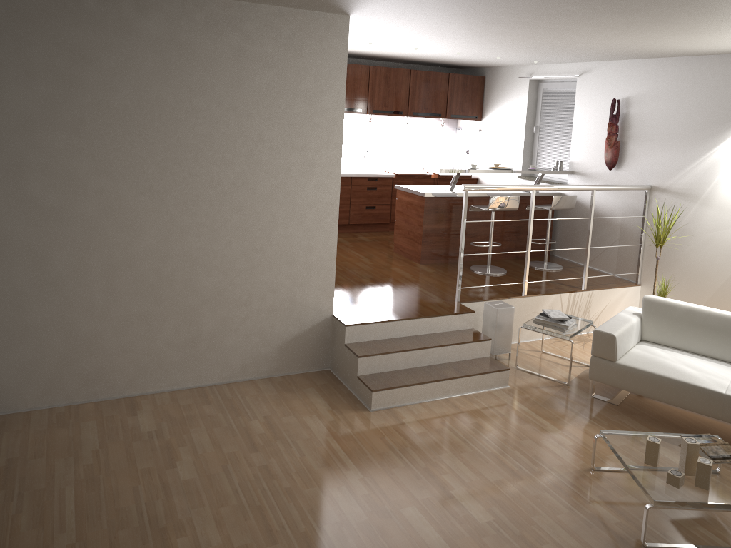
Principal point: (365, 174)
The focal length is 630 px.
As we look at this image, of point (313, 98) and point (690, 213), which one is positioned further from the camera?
point (690, 213)

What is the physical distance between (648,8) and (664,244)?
3313mm

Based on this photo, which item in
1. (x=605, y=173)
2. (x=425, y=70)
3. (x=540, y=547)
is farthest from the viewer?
(x=425, y=70)

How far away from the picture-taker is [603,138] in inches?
276

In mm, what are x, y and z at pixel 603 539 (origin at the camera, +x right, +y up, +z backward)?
(1209, -1855, -3175)

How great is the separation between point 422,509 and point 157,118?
2908 millimetres

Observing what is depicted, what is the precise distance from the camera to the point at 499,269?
266 inches

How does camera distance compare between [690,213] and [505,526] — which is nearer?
[505,526]

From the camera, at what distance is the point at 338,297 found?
5.47 m

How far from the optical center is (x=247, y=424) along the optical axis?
4.10 metres

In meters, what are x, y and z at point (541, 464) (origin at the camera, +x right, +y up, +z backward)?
(1.08, -1.78, -3.83)

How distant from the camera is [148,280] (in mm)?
4342

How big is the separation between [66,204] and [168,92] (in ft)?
3.24

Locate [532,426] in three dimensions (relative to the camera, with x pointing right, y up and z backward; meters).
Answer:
(1.15, -1.74, -4.30)

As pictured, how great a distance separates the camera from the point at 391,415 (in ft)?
14.2

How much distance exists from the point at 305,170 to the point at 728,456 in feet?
10.6

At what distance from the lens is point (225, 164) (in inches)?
177

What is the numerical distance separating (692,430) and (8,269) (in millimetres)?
4721

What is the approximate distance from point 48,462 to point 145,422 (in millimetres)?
621

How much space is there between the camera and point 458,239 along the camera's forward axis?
7022 mm

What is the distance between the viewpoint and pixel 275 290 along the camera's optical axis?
15.6 ft

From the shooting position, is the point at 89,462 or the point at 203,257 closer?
the point at 89,462

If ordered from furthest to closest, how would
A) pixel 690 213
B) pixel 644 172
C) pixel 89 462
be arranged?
pixel 644 172
pixel 690 213
pixel 89 462
